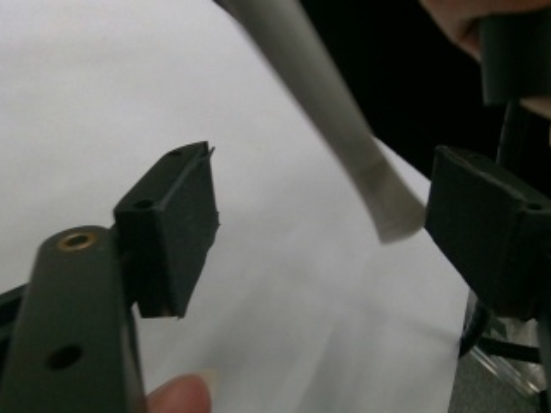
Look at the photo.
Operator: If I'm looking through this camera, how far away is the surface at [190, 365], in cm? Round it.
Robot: 18cm
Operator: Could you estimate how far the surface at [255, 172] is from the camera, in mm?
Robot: 297mm
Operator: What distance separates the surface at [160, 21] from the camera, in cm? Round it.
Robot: 38cm
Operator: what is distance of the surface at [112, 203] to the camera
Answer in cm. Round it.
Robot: 22cm
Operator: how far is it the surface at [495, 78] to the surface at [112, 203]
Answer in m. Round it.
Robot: 0.20m
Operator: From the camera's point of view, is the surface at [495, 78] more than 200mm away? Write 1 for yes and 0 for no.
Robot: 0
